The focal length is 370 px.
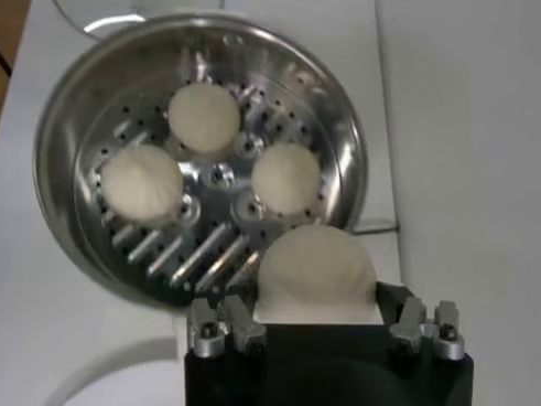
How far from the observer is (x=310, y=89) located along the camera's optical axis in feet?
1.32

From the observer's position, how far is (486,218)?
1.271 ft

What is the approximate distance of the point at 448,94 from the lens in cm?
47.2

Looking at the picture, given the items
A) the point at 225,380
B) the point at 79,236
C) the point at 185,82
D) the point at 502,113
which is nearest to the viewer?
the point at 225,380

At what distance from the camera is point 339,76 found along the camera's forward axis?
25.65 inches

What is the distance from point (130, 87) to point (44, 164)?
5.60 inches

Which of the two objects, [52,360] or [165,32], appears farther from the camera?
[52,360]

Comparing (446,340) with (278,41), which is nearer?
(446,340)

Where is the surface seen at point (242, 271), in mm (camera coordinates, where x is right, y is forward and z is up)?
(-28, 378, -71)

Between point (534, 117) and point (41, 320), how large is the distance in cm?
59.9

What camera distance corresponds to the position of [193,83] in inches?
15.50

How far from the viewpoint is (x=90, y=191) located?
1.234ft

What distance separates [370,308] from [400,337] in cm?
8.0

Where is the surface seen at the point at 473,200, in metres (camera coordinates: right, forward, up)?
(0.238, 0.410, 0.003)

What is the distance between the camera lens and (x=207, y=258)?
378 millimetres

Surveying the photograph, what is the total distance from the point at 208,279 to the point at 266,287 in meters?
0.15

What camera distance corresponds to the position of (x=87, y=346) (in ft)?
1.54

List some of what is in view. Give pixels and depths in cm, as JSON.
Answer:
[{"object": "held baozi", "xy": [312, 270], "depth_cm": 22.8}, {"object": "steamer", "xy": [75, 100], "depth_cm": 35.1}]
